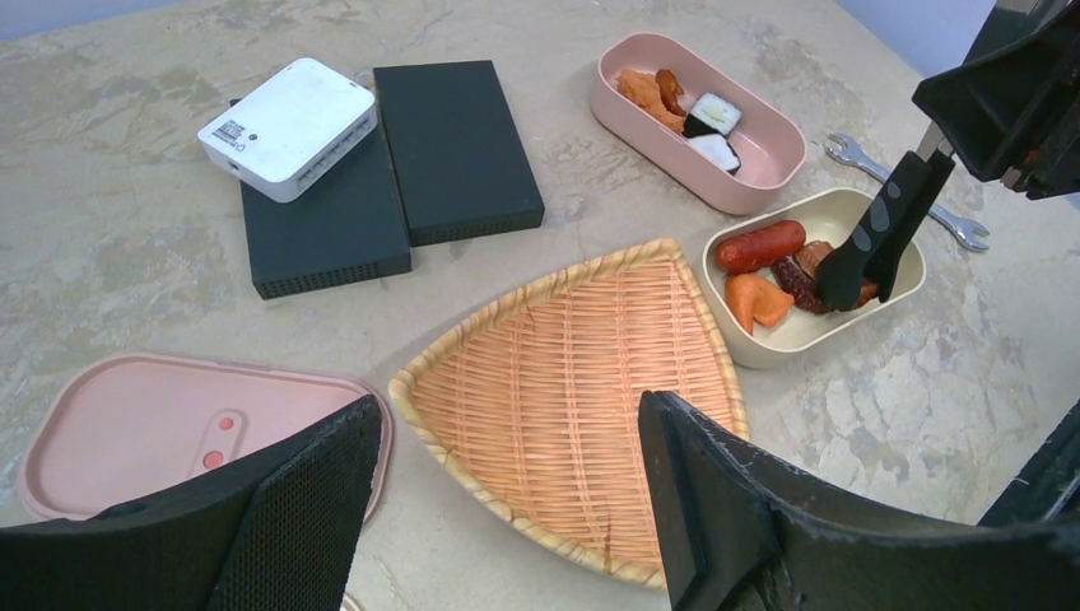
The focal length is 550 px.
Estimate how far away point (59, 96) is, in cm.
40.5
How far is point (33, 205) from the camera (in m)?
0.363
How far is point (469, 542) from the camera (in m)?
0.319
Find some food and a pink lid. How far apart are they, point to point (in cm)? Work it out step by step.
Food: pixel (759, 302), depth ≈ 40.5 cm
Pink lid: pixel (156, 416), depth ≈ 31.4 cm
Offset across the image ≈ 39.0 cm
Depth offset = 40.5 - 31.4 = 9.1 cm
Total distance = √(offset across the image² + depth offset²) = √(39.0² + 9.1²) = 40.0 cm
